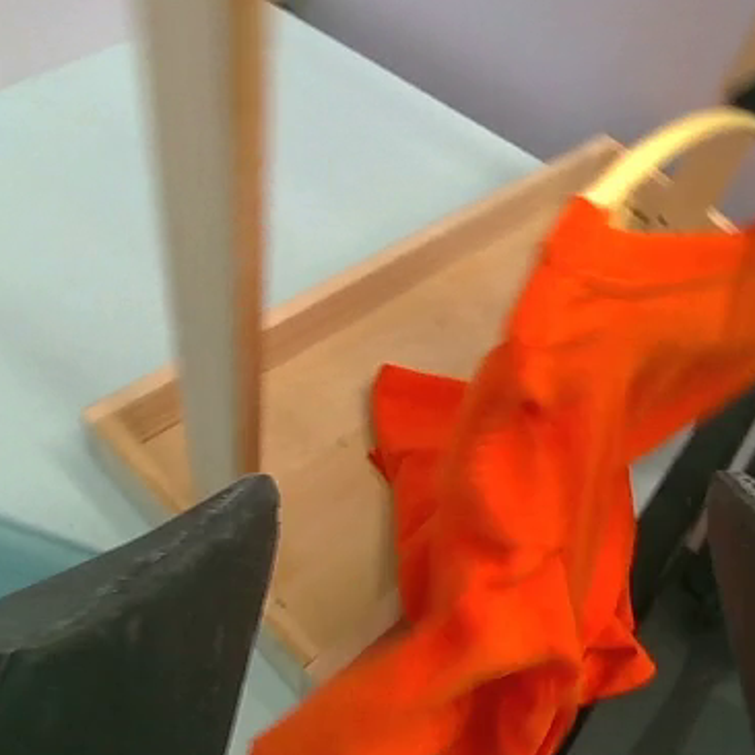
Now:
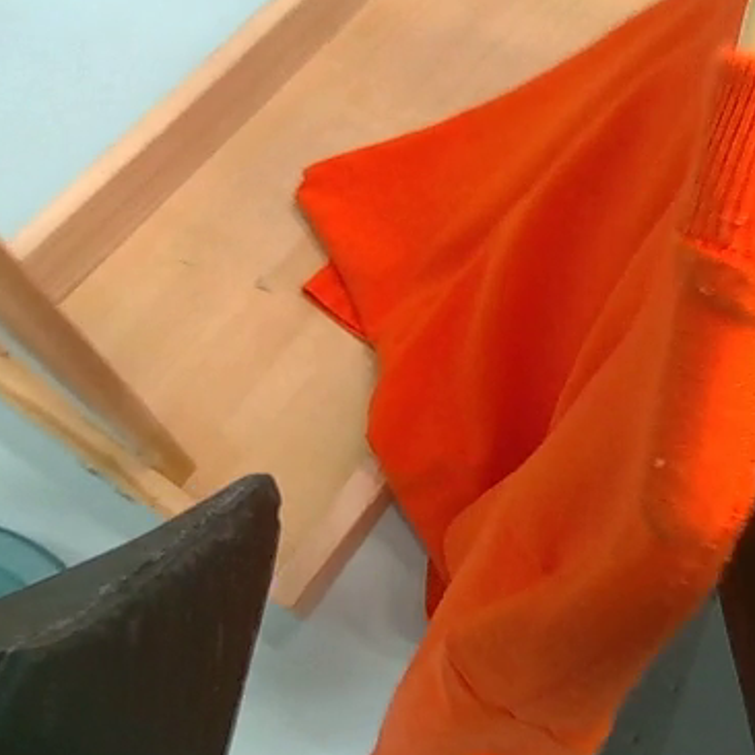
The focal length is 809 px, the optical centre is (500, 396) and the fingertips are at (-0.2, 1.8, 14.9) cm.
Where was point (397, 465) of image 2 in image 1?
[414, 590]
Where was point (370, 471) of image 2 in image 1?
[396, 595]
